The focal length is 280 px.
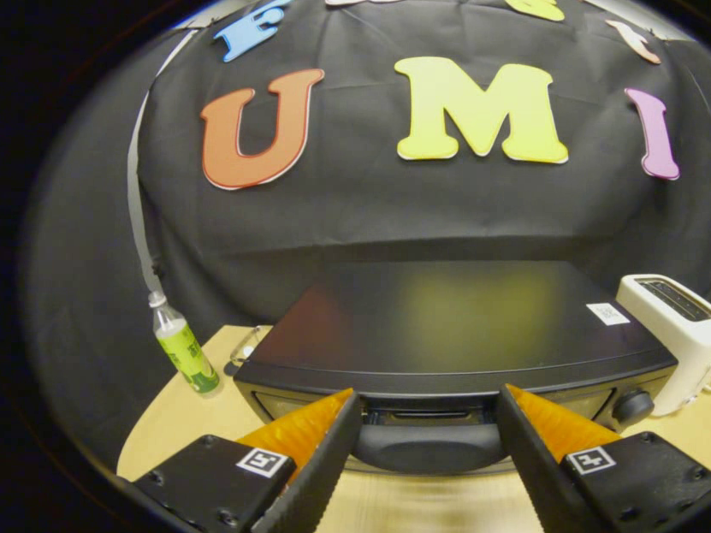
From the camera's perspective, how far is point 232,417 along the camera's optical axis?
1.102 feet

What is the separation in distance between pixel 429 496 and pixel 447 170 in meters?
0.551

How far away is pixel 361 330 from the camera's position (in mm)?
201

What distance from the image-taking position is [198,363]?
1.198 feet

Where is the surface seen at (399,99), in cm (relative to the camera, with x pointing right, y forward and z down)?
(5.9, 45.6, -37.9)

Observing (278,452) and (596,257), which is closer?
(278,452)

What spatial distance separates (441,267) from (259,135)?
19.60 inches

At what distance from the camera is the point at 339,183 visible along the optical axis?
1.637 ft

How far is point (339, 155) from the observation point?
49.3cm

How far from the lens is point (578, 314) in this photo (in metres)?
0.165

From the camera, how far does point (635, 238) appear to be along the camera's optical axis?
1.262ft

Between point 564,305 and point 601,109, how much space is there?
1.964 ft

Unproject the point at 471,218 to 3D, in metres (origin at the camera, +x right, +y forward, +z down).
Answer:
(0.199, 0.456, -0.101)

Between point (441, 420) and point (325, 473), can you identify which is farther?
point (441, 420)

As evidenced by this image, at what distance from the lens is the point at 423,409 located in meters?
0.130

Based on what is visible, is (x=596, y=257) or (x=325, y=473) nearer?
(x=325, y=473)

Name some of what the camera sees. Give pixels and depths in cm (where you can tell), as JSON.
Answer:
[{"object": "green label", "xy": [184, 353]}, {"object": "dark bar handle", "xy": [429, 445], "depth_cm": 10.5}, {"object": "wooden table", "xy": [422, 512]}, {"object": "white pop-up toaster", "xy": [683, 331]}, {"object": "round knob", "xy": [632, 406], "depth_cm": 9.3}, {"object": "black toaster oven", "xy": [439, 328], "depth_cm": 18.8}]

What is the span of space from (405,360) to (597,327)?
14.5cm
